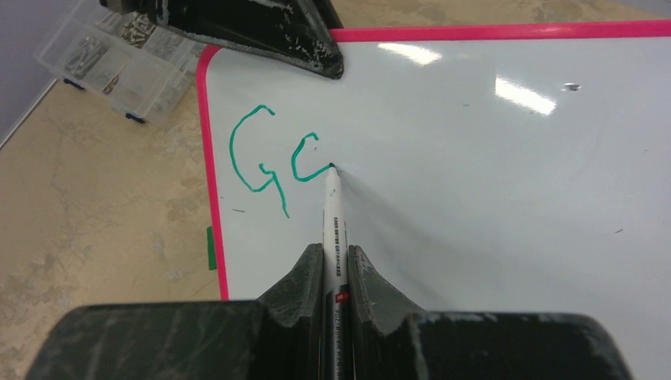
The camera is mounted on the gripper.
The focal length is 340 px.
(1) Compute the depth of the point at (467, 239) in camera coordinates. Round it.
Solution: ~17 centimeters
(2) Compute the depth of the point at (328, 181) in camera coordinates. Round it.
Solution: ~16 centimeters
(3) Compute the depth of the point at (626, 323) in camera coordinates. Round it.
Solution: ~16 centimeters
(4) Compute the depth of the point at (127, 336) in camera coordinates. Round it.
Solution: ~3 centimeters
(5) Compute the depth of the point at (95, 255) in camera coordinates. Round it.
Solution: ~37 centimeters
